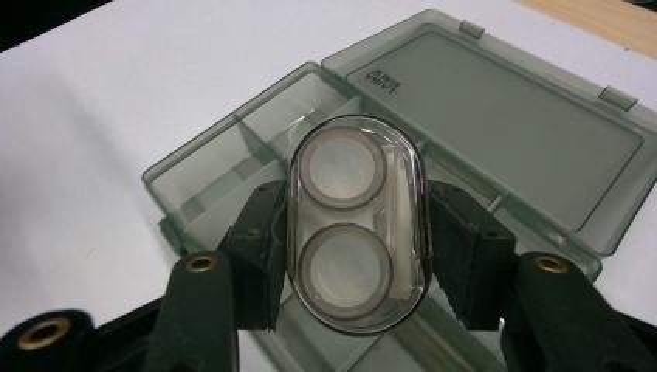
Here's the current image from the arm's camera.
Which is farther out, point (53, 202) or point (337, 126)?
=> point (53, 202)
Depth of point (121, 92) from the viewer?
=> roughly 0.29 m
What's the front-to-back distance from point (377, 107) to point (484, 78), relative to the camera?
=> roughly 0.05 m
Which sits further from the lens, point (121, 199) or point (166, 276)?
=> point (121, 199)
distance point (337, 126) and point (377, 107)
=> roughly 0.12 m
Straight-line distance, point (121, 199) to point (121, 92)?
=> roughly 0.11 m
